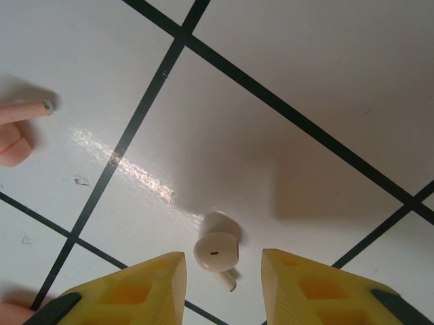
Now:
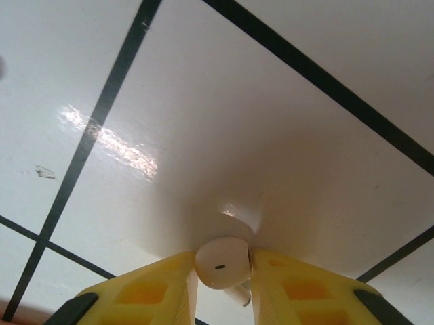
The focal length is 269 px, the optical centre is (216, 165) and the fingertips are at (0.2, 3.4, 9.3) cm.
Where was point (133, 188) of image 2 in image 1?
[149, 193]
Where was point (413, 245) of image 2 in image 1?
[371, 237]
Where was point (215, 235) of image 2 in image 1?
[211, 231]
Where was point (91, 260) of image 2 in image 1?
[111, 254]
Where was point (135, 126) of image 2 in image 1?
[153, 145]
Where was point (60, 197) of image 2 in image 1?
[90, 200]
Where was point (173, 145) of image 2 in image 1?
[181, 160]
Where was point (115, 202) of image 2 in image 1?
[134, 204]
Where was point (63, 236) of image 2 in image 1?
[90, 233]
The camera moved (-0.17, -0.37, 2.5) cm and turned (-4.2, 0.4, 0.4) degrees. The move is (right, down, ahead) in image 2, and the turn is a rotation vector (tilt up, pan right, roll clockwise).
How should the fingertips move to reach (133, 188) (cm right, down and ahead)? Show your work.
Match in image 1: (149, 193)
Lens distortion: small
Corrected for the turn = (149, 193) rotated by (4.2, -0.4, -0.4) degrees = (147, 174)
Disparity in x = 147 − 133 = 14 px
Pixels from centre = 147 − 216 = -69 px
Depth = (focal length × move right − pixels from centre × move ahead) ÷ disparity = (269 × (-0.17) − (-69) × 2.5) ÷ 14 = (-45.73 − (-172.5)) ÷ 14 = 126.77 ÷ 14 = 9.1 cm
Right of the camera = (x − centre x) × depth ÷ focal length = (133 − 216) × 9.1 ÷ 269 = -2.8 cm
Down from the camera = (y − centre y) × depth ÷ focal length = (188 − 165) × 9.1 ÷ 269 = 0.8 cm
Offset = (right, down, depth) − fingertips = (-2.8, 0.8, 9.1) − (0.2, 3.4, 9.3) = (-3.0, -2.6, -0.2) cm
Between the fingers? no
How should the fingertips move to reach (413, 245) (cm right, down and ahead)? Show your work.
Match in image 1: (371, 237)
Lens distortion: small
Corrected for the turn = (371, 237) rotated by (4.2, -0.4, -0.4) degrees = (366, 215)
Disparity in x = 366 − 413 = -47 px
Pixels from centre = 366 − 216 = 150 px
Depth = (focal length × move right − pixels from centre × move ahead) ÷ disparity = (269 × (-0.17) − 150 × 2.5) ÷ (-47) = (-45.73 − 375) ÷ (-47) = -420.73 ÷ (-47) = 9.0 cm
Right of the camera = (x − centre x) × depth ÷ focal length = (413 − 216) × 9.0 ÷ 269 = 6.6 cm
Down from the camera = (y − centre y) × depth ÷ focal length = (245 − 165) × 9.0 ÷ 269 = 2.7 cm
Offset = (right, down, depth) − fingertips = (6.6, 2.7, 9.0) − (0.2, 3.4, 9.3) = (6.4, -0.7, -0.3) cm
Between the fingers? no
